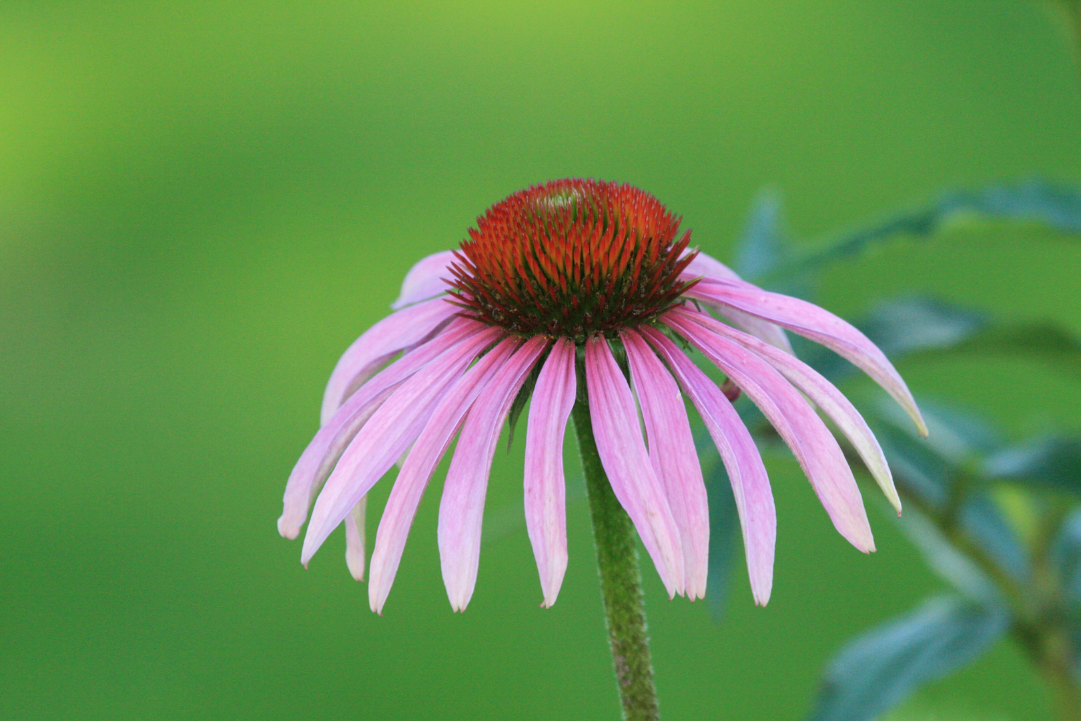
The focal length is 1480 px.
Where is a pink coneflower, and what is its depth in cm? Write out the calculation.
Position in the image: (589, 348)
Edges: (325, 408), (896, 374)
Span in pixels = sqrt((896 - 325)**2 + (408 - 374)**2) = 572 px
Actual span ~ 7.7 cm
Distance = focal length * actual span / span in pixels = 1480 * 7.7 / 572 = 19.9 cm
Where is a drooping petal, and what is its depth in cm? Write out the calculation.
Position in the image: (476, 474)
Edges: (452, 607), (530, 338)
Span in pixels = sqrt((530 - 452)**2 + (607 - 338)**2) = 280 px
Actual span ~ 3.5 cm
Distance = focal length * actual span / span in pixels = 1480 * 3.5 / 280 = 18.5 cm
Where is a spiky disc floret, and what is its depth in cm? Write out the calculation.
Position in the image: (572, 261)
Edges: (453, 272), (693, 254)
Span in pixels = sqrt((693 - 453)**2 + (272 - 254)**2) = 241 px
Actual span ~ 3.4 cm
Distance = focal length * actual span / span in pixels = 1480 * 3.4 / 241 = 20.9 cm
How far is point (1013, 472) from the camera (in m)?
0.282
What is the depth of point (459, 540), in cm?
18.3
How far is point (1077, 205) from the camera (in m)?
0.281
